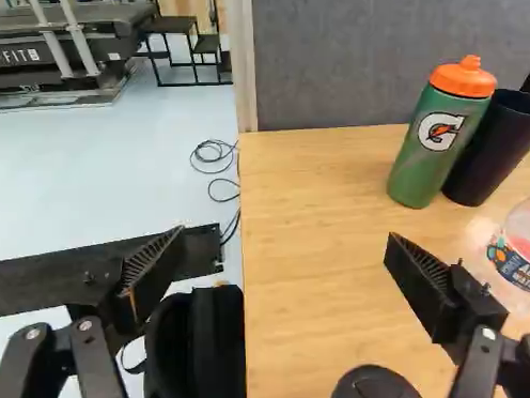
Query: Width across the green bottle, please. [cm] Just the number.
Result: 7.5
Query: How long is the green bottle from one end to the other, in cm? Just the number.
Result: 21.8
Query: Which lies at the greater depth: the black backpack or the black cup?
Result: black backpack
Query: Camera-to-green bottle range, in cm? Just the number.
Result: 30.0
